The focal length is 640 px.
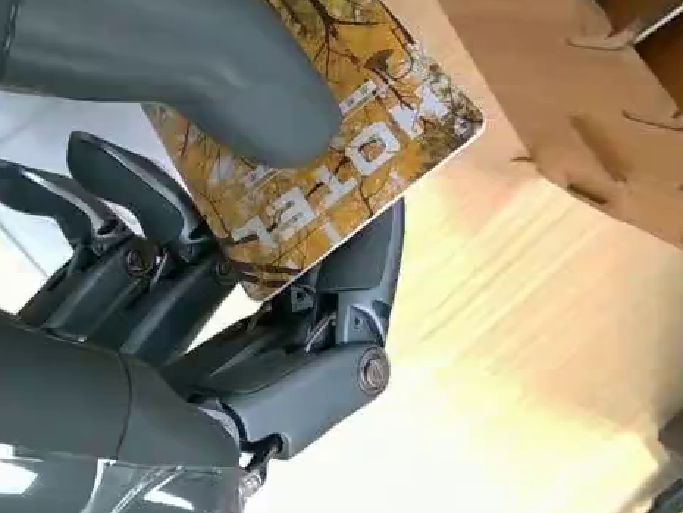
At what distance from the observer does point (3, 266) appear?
0.25 metres

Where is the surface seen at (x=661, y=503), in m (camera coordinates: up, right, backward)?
(-0.141, 0.183, -0.371)

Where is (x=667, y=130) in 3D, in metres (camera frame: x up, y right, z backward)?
(0.033, 0.085, -0.165)

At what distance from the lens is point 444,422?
1.057 ft

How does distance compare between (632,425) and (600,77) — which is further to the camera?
(632,425)

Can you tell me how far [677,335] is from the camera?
0.34 metres

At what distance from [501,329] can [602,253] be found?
62 mm

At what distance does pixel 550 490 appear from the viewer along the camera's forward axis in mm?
354

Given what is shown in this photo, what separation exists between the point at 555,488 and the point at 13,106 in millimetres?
326

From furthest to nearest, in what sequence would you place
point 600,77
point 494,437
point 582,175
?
point 494,437
point 582,175
point 600,77

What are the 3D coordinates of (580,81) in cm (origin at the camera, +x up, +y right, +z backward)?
(5.3, 7.2, -19.0)

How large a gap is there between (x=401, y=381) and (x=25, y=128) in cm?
19.6

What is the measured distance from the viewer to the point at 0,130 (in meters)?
0.23

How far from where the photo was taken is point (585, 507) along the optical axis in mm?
366

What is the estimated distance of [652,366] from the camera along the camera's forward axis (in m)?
0.34

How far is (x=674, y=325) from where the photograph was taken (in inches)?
13.18

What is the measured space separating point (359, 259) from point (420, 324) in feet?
0.56

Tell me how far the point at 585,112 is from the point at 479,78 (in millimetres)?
74

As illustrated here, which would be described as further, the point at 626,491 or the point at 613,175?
the point at 626,491

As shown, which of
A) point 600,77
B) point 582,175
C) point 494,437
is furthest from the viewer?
point 494,437

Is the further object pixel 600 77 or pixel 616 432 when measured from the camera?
pixel 616 432

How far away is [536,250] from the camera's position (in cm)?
30.0

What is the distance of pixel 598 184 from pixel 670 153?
0.06 metres
